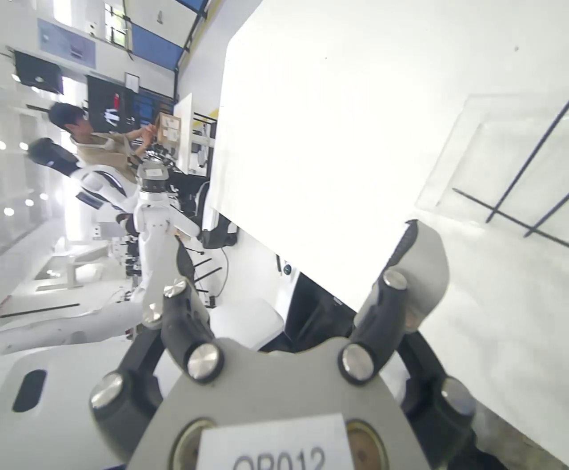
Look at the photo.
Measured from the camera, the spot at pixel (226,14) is 232.4 cm away.
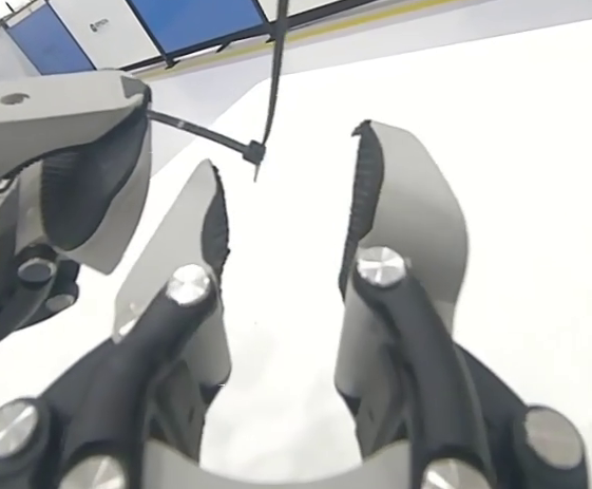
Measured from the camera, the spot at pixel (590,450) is 20.4 cm away.
